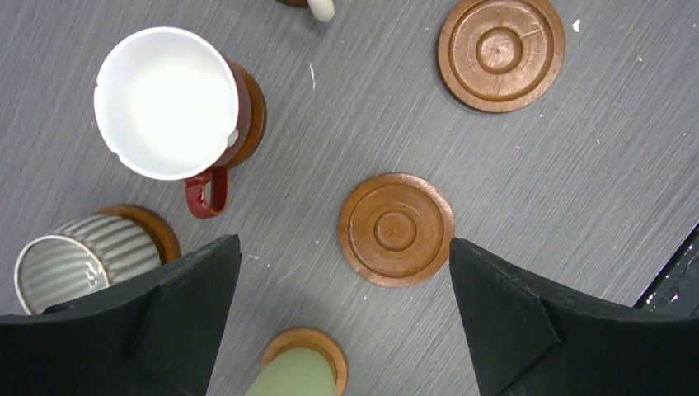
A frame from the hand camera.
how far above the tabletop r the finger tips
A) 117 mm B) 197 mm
B
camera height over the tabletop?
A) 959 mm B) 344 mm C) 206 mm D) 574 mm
B
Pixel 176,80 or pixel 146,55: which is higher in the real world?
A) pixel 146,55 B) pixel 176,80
A
